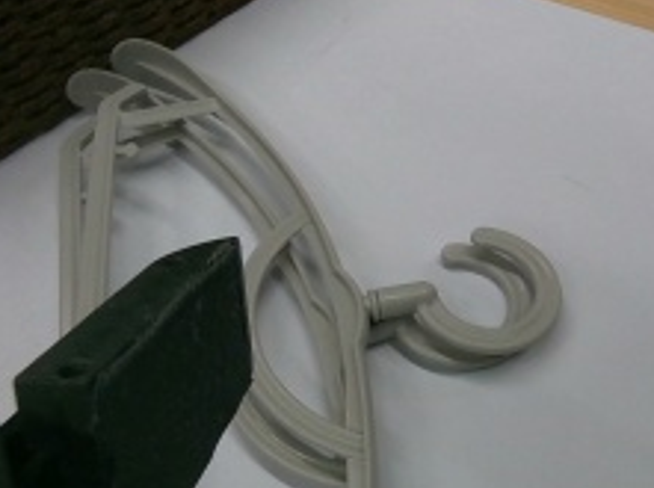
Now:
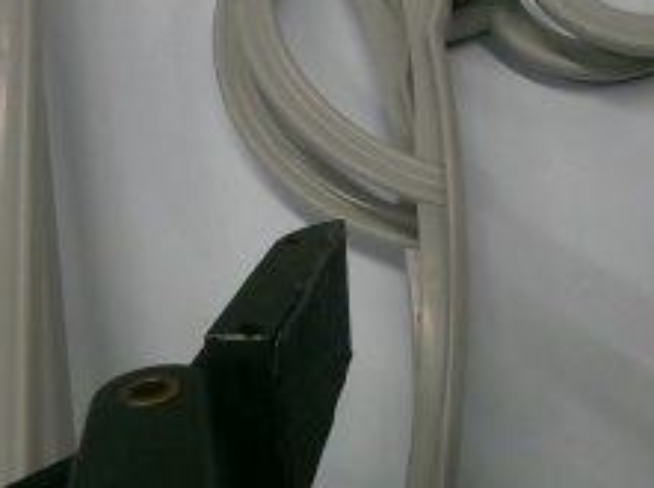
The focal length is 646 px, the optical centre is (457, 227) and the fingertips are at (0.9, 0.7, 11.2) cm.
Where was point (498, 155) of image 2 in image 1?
[401, 422]
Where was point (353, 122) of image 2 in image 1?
[306, 406]
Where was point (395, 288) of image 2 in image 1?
out of view
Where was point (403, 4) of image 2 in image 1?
[338, 323]
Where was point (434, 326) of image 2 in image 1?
out of view
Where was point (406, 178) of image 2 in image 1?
[340, 443]
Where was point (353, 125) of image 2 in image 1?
[306, 408]
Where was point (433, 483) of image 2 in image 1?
out of view
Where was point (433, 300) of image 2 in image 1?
out of view
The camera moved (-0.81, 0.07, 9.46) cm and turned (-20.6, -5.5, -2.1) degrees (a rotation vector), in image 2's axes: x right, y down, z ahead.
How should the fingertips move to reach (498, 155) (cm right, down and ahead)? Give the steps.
Match in image 1: (401, 422)
Lens distortion: small
With the camera's turn undone = (401, 422) rotated by (20.6, 5.5, 2.1) degrees = (462, 183)
Disparity in x = 462 - 498 = -36 px
Pixels from centre = 462 - 457 = 5 px
Depth = (focal length * move right - pixels from centre * move ahead) / disparity = (646 * (-0.81) - 5 * 9.46) / (-36) = (-523.26 - 47.3) / (-36) = -570.56 / (-36) = 15.8 cm
Right of the camera = (x - centre x) * depth / focal length = (498 - 457) * 15.8 / 646 = 1.0 cm
Down from the camera = (y - centre y) * depth / focal length = (155 - 227) * 15.8 / 646 = -1.8 cm
From the fingertips = (right, down, depth) - fingertips = (1.0, -1.8, 15.8) - (0.9, 0.7, 11.2) = (0.1, -2.5, 4.6) cm
Between the fingers? no
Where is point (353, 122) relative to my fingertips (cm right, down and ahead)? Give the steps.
Match in image 1: (306, 406)
Lens distortion: small
With the camera's turn undone = (306, 406) rotated by (20.6, 5.5, 2.1) degrees = (372, 164)
Disparity in y = 164 - 122 = 42 px
Pixels from centre = 164 - 227 = -63 px
Depth = (focal length * move down - pixels from centre * move ahead) / disparity = (646 * 0.07 - (-63) * 9.46) / 42 = (45.22 - (-595.98)) / 42 = 641.2 / 42 = 15.3 cm
Right of the camera = (x - centre x) * depth / focal length = (353 - 457) * 15.3 / 646 = -2.5 cm
Down from the camera = (y - centre y) * depth / focal length = (122 - 227) * 15.3 / 646 = -2.5 cm
From the fingertips = (right, down, depth) - fingertips = (-2.5, -2.5, 15.3) - (0.9, 0.7, 11.2) = (-3.4, -3.2, 4.1) cm
Between the fingers? no
